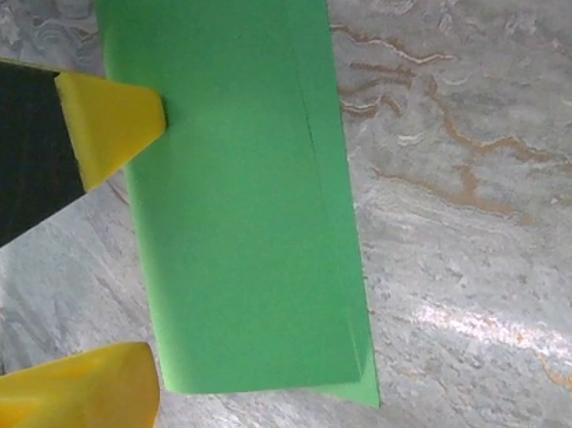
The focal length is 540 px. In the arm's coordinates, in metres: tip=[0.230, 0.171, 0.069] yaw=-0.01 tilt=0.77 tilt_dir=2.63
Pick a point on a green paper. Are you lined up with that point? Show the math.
Green paper: pixel (212, 17)
Spot straight below the gripper: (508, 282)
Error right in the image ≈ -0.102 m
Error up in the image ≈ 0.077 m
Image right, in the arm's axes = (cos(yaw), sin(yaw)) = (cos(-0.01), sin(-0.01)) = (1.000, -0.010)
Image up, in the arm's axes = (-sin(yaw), cos(yaw)) = (0.010, 1.000)
Move = error right · image right + error up · image up = -0.102 · (1.000, -0.010) + 0.077 · (0.010, 1.000) = (-0.101, 0.078) m
Target = tip + move = (0.230, 0.171) + (-0.101, 0.078) = (0.129, 0.249) m
Distance to move = √((-0.101)² + 0.078²) = 0.128 m
Lined up (within 0.02 m)? 0.128 ≥ 0.02, so no
